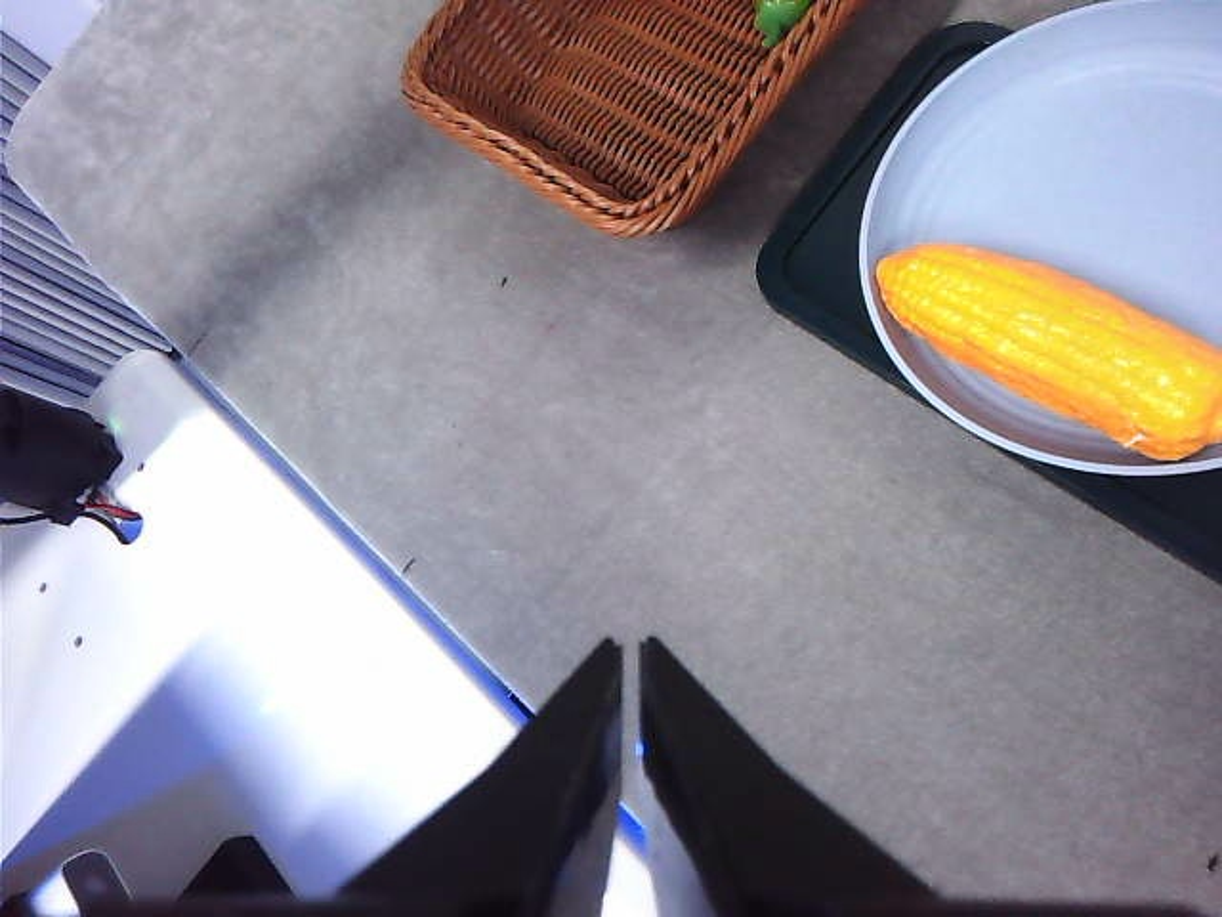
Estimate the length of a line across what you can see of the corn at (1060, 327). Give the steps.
Real span ≈ 4.6 cm
Endpoints: (1027, 397), (1084, 280)
Span in pixels = √((1084 − 1027)² + (397 − 280)²) = 130 px
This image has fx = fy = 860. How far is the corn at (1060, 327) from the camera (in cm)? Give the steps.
Depth = focal length × real span ÷ span in pixels = 860 × 4.6 ÷ 130 = 30.4 cm
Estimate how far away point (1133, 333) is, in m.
0.298
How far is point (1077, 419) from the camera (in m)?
0.324
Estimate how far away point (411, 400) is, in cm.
46.5
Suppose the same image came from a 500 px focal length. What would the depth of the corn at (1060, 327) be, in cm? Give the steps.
Depth = focal length × real span ÷ span in pixels = 500 × 4.6 ÷ 130 = 17.7 cm
